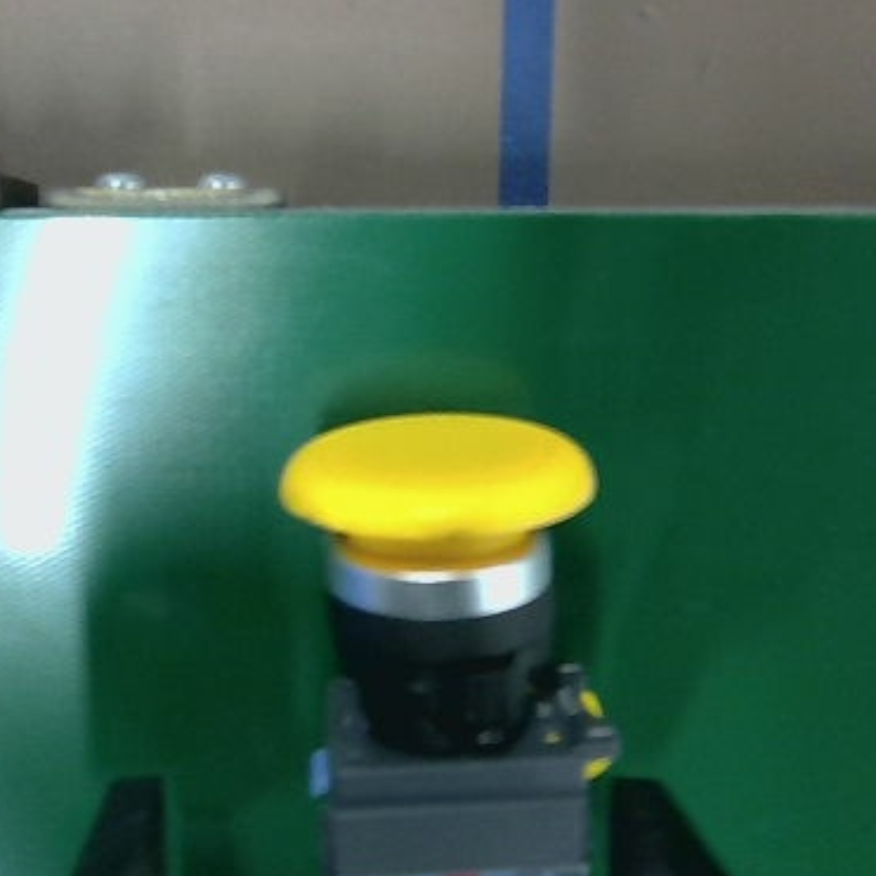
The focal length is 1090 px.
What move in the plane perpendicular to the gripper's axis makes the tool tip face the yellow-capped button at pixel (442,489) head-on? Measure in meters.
Adjust 0.00 meters right and 0.05 meters up.
